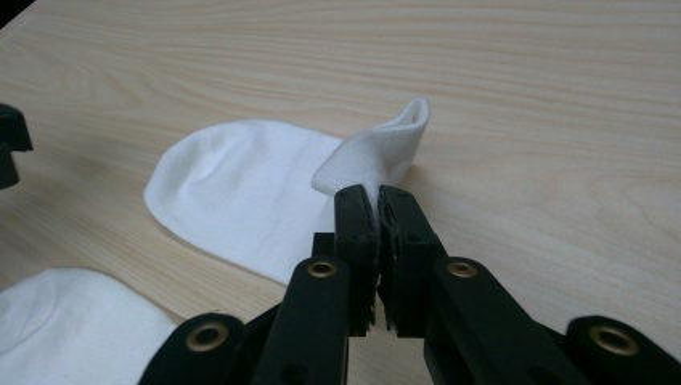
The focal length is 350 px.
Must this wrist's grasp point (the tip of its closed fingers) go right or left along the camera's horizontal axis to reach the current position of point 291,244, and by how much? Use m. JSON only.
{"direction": "left", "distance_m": 0.031}

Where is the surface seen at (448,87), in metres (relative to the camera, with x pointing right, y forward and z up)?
(0.059, 0.189, 0.057)

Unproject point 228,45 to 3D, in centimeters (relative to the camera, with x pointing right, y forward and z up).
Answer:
(-8.3, 26.1, 11.0)

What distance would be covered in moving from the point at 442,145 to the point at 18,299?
0.236 meters

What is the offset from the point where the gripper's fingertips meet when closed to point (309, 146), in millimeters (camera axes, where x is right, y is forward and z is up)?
(-25, 72, 30)

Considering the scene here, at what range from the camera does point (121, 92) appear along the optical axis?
266 mm

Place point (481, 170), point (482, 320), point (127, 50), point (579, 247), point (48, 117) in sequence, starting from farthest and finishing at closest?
1. point (127, 50)
2. point (48, 117)
3. point (481, 170)
4. point (579, 247)
5. point (482, 320)

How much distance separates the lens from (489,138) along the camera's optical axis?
0.547 ft

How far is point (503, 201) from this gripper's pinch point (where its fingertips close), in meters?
0.072

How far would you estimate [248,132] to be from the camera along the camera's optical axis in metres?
0.194

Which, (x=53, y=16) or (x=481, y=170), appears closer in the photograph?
(x=481, y=170)

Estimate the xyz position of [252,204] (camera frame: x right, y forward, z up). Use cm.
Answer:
(-4.4, 17.7, -0.6)

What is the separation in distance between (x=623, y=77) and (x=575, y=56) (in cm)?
2.4

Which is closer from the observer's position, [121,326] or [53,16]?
[121,326]

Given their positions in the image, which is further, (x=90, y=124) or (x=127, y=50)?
(x=127, y=50)

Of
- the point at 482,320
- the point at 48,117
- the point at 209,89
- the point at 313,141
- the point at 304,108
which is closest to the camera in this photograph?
the point at 482,320

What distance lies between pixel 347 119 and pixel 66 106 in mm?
238

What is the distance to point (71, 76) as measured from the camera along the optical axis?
0.978ft

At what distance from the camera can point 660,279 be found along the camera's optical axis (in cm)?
12.2

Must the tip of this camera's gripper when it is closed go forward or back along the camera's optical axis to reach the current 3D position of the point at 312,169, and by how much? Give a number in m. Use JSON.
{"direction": "forward", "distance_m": 0.065}

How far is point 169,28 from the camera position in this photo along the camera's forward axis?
29.7cm

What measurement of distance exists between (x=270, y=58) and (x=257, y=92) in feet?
0.103

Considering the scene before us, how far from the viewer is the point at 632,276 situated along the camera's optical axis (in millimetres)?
124

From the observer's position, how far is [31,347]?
16.5cm

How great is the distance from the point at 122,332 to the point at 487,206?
0.174 m

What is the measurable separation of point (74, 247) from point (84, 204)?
0.030m

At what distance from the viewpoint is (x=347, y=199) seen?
3.54 inches
